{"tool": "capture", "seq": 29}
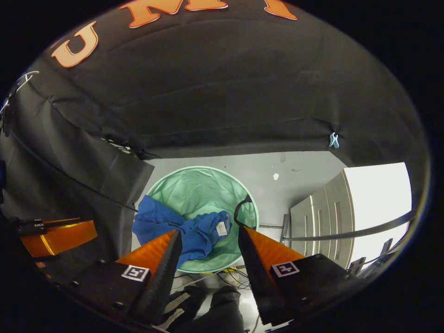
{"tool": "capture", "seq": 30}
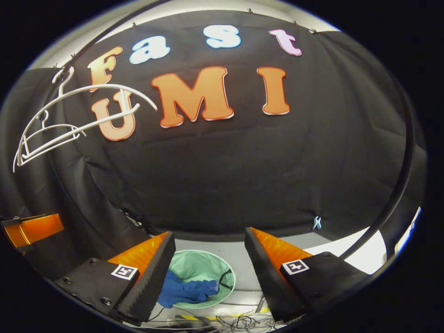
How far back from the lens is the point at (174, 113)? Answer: 646 mm
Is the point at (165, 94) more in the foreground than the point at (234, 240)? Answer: yes
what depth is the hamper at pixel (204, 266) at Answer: 648 mm
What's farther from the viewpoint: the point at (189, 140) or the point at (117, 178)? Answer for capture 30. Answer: the point at (117, 178)
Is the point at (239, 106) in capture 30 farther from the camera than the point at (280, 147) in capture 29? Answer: no
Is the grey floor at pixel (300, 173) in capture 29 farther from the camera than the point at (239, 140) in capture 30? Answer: yes
